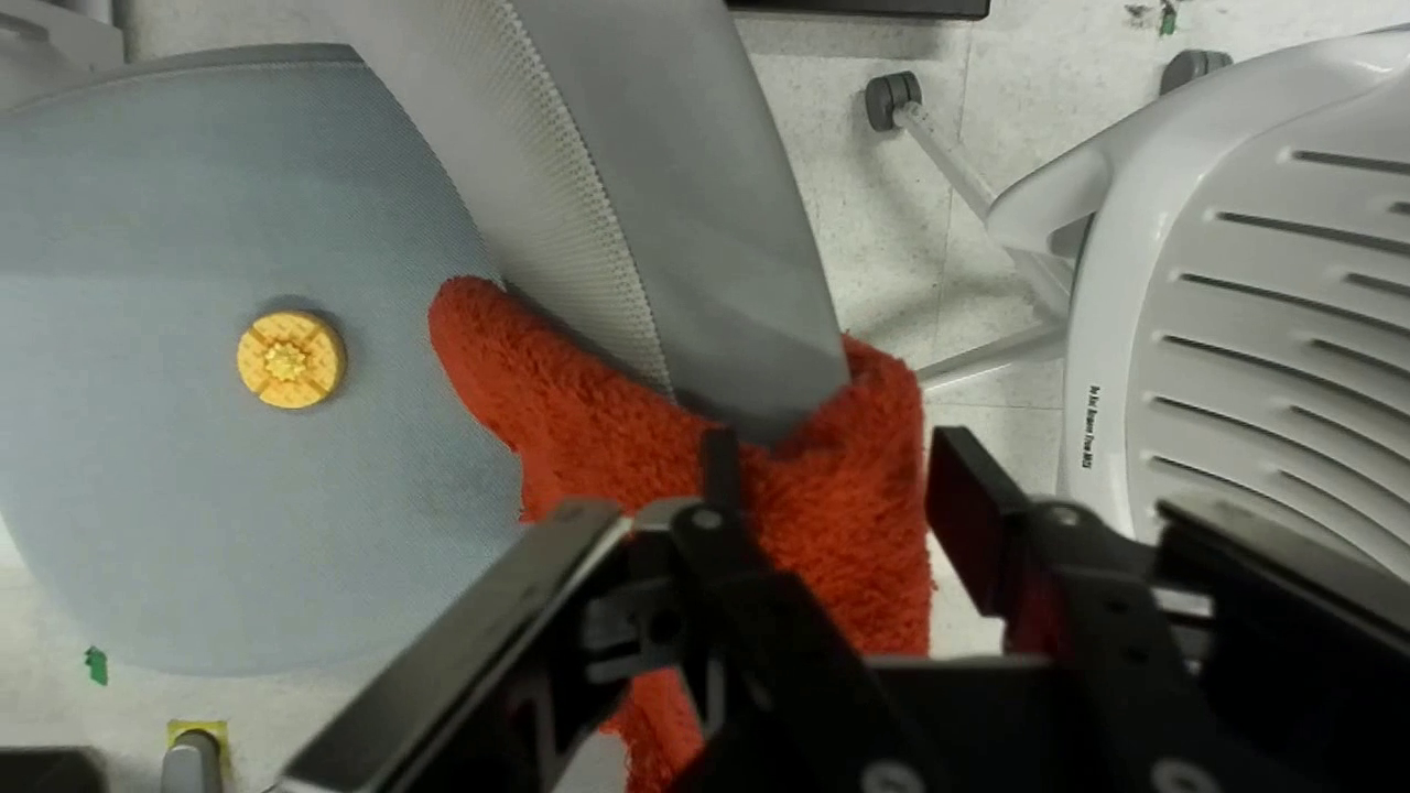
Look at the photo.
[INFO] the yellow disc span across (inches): 3.0
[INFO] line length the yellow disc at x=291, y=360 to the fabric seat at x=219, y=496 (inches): 5.2
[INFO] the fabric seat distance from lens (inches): 24.7
